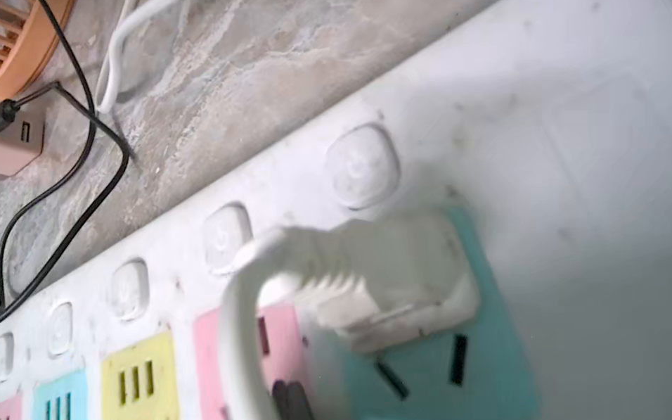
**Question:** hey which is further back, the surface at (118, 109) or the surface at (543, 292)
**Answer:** the surface at (118, 109)

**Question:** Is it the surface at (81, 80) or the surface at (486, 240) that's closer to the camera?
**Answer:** the surface at (486, 240)

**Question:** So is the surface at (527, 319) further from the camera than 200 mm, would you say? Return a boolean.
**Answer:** false

